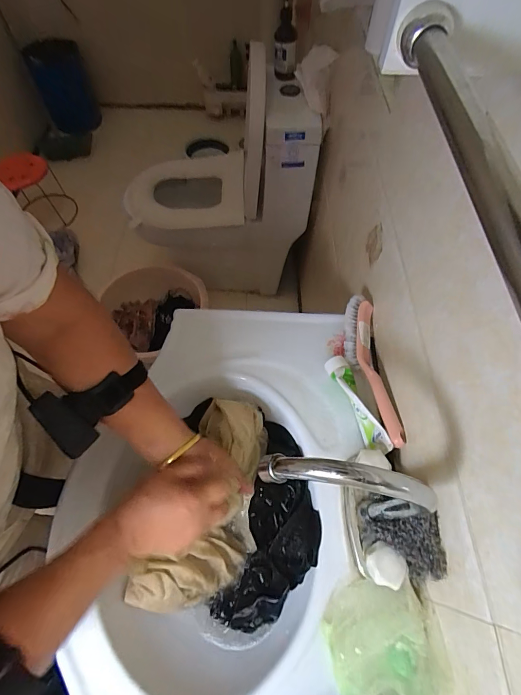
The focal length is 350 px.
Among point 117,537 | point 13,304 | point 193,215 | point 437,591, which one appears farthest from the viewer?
point 193,215

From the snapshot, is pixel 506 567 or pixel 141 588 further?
pixel 141 588

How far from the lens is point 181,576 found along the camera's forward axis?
438mm

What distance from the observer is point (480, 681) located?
0.317 m

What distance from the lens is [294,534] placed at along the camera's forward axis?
17.66 inches

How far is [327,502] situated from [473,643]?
0.636ft

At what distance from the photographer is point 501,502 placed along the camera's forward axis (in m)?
0.283

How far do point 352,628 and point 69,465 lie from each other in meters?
0.380

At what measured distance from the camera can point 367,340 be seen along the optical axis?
0.554 m

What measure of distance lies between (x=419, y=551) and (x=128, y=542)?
0.976 feet

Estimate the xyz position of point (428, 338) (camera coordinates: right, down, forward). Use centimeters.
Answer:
(19.3, -1.2, 40.5)

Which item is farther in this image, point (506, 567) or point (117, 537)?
point (117, 537)

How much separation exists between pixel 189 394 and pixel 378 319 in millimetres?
322

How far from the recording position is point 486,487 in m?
0.301

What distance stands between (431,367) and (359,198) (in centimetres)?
77.4

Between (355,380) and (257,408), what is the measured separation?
157 mm

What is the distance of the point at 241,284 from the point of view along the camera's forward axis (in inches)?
57.67

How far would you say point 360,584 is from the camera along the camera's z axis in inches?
16.78

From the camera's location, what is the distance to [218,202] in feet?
4.157

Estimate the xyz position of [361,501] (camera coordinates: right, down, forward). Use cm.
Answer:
(12.3, 18.7, 44.3)

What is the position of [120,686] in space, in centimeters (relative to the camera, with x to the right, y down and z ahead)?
(-14.3, 34.4, 37.8)

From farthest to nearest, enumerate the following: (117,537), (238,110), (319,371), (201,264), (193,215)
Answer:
(238,110) > (201,264) > (193,215) > (319,371) > (117,537)

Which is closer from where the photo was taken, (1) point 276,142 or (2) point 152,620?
(2) point 152,620
